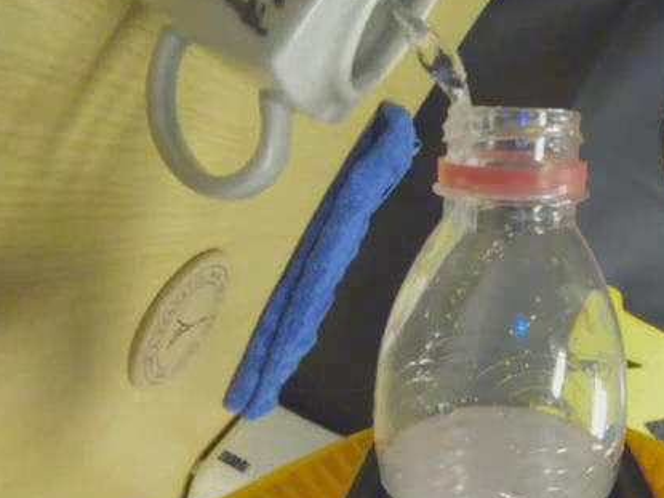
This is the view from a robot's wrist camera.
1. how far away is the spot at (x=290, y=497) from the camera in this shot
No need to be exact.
About 4 inches
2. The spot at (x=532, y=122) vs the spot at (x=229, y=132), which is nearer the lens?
The spot at (x=532, y=122)
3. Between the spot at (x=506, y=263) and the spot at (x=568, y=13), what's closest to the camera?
The spot at (x=506, y=263)
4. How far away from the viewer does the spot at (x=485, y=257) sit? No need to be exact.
About 4 inches
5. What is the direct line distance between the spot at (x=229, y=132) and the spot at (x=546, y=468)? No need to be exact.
About 9 inches
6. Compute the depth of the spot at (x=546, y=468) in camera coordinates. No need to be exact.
About 4 inches
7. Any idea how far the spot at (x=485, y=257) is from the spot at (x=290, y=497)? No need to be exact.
About 3 inches
